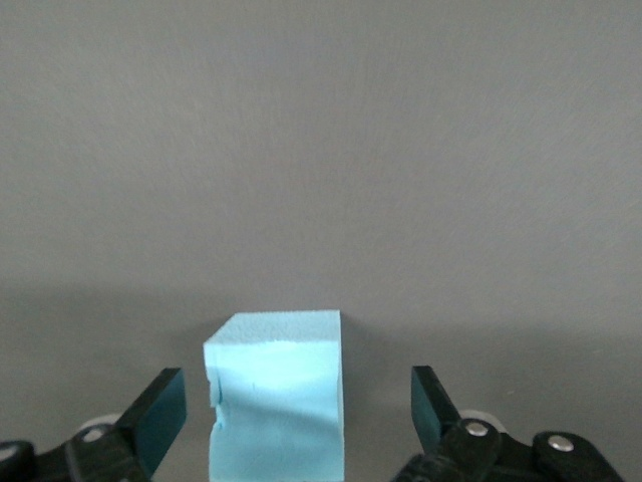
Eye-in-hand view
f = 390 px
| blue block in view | True |
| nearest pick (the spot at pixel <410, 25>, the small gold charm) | No small gold charm in view |
